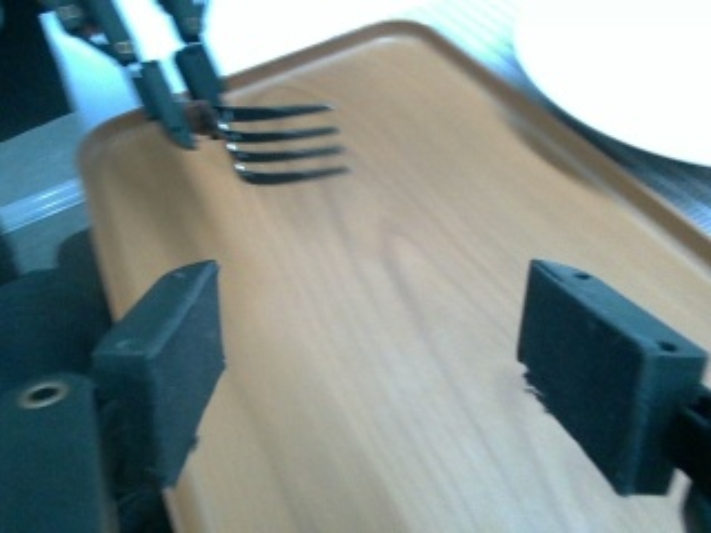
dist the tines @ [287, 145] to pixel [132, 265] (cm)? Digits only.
12.0
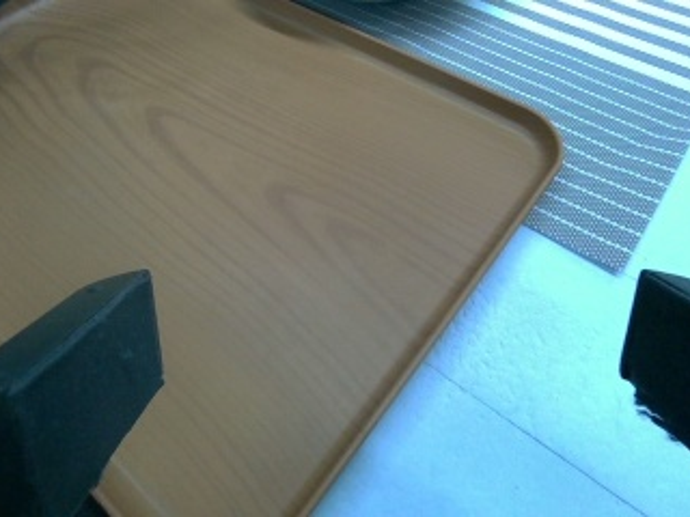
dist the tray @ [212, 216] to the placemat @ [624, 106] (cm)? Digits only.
24.4
